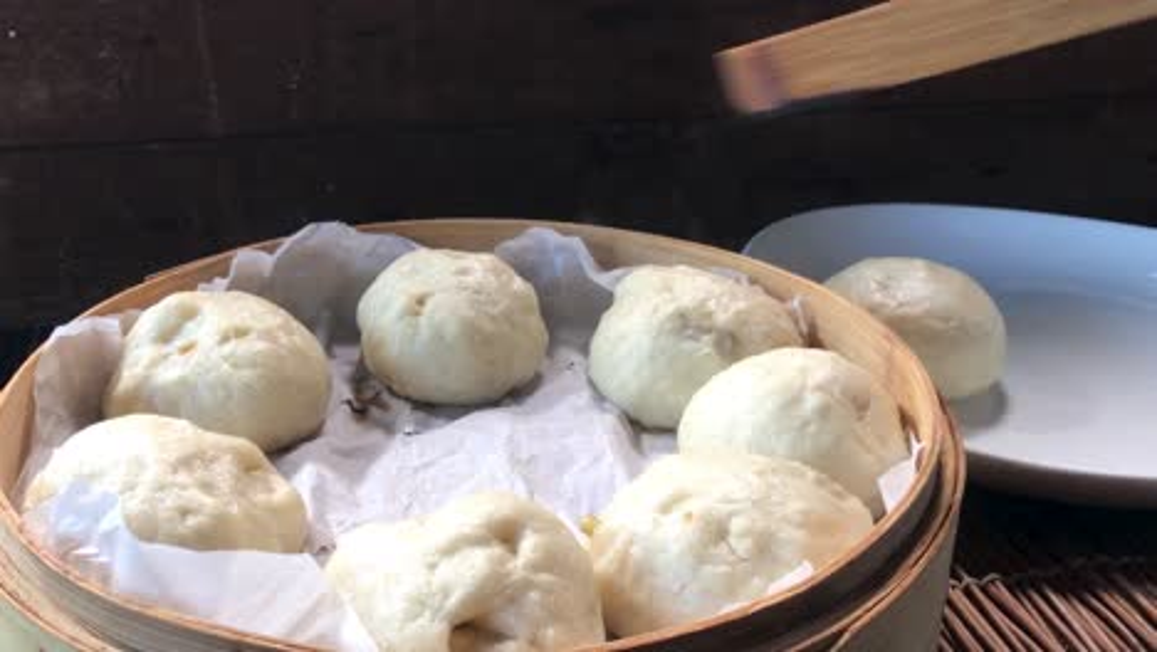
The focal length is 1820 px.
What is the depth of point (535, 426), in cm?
58.0
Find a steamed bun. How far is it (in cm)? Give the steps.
Pixel: (181, 485)
Edges: (53, 453), (305, 517)
Size in pixels = sqrt((305 - 53)^2 + (517 - 453)^2) = 260 px
True size ≈ 7.0 cm
Distance = focal length * true size / size in pixels = 1820 * 7.0 / 260 = 49.0 cm
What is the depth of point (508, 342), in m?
0.588
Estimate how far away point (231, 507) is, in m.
0.483
